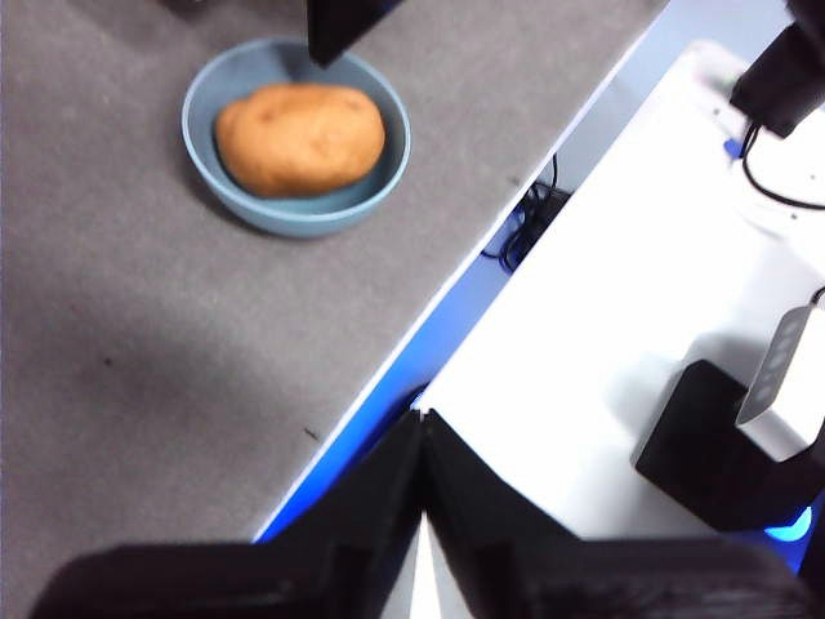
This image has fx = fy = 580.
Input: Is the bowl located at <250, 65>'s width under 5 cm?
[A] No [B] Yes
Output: A
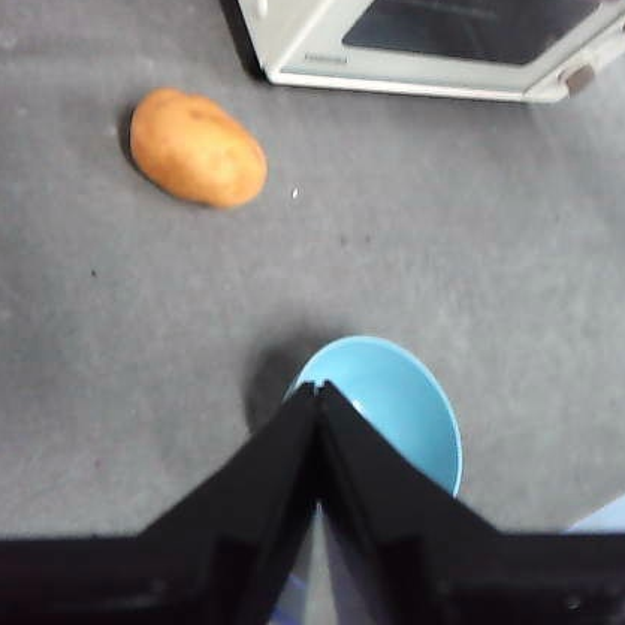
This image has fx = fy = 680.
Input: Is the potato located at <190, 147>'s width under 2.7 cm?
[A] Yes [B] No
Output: B
